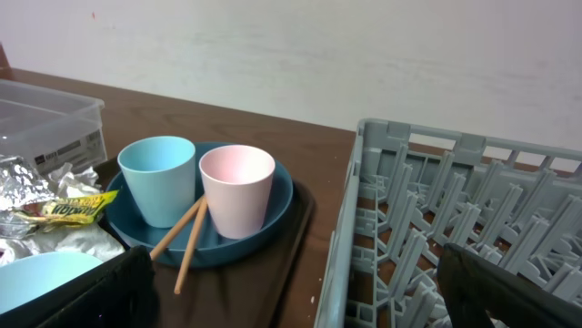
The along-axis distance from the fingertips to the dark-blue dish located at [219, 250] works out to 5.4 inches.
From the hand's current position, the dark-blue dish located at [219, 250] is to the left.
To reach the pink cup located at [237, 165], the hand has to go left.
Relative to my fingers, the light-blue cup located at [156, 160] is on my left.
